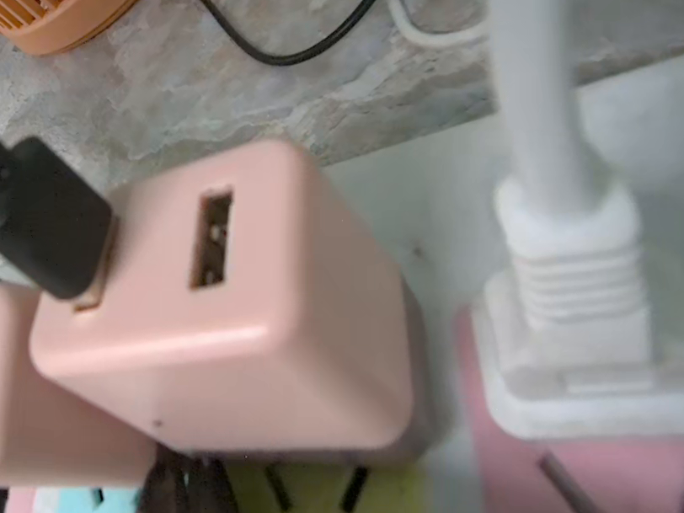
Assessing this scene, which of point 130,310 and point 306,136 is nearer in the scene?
point 130,310

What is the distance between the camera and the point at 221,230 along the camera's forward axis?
3.17 inches

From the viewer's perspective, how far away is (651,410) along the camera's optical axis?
9.2 cm

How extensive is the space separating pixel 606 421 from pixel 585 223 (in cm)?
3.4

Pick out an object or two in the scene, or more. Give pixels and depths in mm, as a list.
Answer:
- white plug (596, 362): 86 mm
- white power strip (665, 135): 105 mm

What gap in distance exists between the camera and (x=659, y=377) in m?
0.089

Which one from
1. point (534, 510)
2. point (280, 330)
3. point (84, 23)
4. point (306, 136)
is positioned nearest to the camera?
point (280, 330)

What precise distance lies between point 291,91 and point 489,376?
0.366 ft

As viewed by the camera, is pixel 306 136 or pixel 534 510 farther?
pixel 306 136

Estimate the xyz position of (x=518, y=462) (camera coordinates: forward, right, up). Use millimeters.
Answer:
(101, 24, -28)

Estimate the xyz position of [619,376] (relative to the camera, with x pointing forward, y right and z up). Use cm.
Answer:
(8.9, 3.3, -1.3)

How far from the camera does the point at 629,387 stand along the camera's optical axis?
90 mm

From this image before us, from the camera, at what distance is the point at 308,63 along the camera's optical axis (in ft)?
0.604

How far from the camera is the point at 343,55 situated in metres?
0.179

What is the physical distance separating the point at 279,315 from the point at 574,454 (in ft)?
0.168

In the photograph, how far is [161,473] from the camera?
9.0cm

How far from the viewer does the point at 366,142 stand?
164 mm

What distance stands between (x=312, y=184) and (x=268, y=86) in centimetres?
11.9
